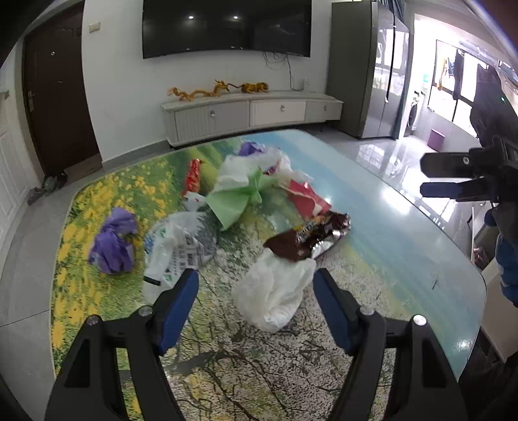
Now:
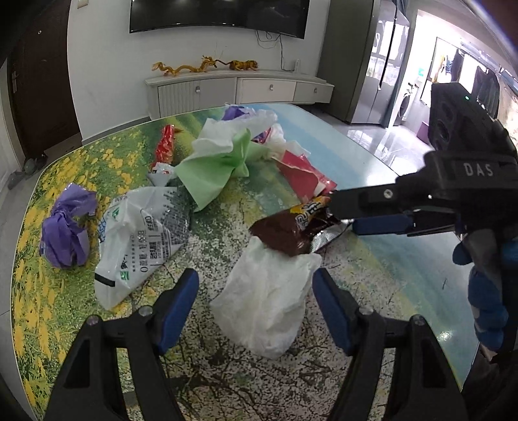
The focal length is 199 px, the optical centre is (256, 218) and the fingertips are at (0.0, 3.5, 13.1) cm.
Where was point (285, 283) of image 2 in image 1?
[287, 281]
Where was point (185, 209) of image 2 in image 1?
[213, 229]
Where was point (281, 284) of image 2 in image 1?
[284, 281]
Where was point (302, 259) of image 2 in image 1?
[300, 264]
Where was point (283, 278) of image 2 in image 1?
[286, 277]
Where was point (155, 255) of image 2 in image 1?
[191, 262]
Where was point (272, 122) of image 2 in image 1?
[279, 157]
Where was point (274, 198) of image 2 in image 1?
[283, 219]
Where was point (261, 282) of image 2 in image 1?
[268, 279]
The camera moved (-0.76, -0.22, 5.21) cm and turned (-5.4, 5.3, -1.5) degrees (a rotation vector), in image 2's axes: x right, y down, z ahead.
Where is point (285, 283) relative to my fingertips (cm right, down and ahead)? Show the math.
Match in image 1: (287, 281)
Lens distortion: small
Corrected for the turn = (287, 281) rotated by (5.4, -5.3, 1.5) degrees = (266, 261)
Disparity in y = 261 - 283 = -22 px
Pixels from centre = 261 - 218 = 43 px
Depth = (focal length · move down - pixels from centre · move ahead) / disparity = (199 · (-0.22) - 43 · 5.21) / (-22) = (-43.78 - 224.03) / (-22) = -267.81 / (-22) = 12.2 cm
Right of the camera ≈ 1.8 cm
Down from the camera ≈ 4.2 cm
From the fingertips = (right, down, depth) - fingertips = (1.8, 4.2, 12.2) - (0.0, 3.5, 13.1) = (1.8, 0.7, -0.9) cm
Would the fingertips close on that exact spot? yes
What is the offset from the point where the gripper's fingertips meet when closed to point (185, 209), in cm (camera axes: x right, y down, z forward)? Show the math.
Match in image 1: (213, 229)
Lens distortion: small
Corrected for the turn = (213, 229) rotated by (5.4, -5.3, 1.5) degrees = (193, 209)
Disparity in x = 193 - 185 = 8 px, too small to triangulate
Depth ≈ 16.1 cm
Right of the camera ≈ -6.0 cm
Down from the camera ≈ -0.8 cm
From the fingertips = (right, down, depth) - fingertips = (-6.0, -0.8, 16.1) - (0.0, 3.5, 13.1) = (-6.0, -4.3, 3.0) cm
Would the fingertips close on that exact spot? no
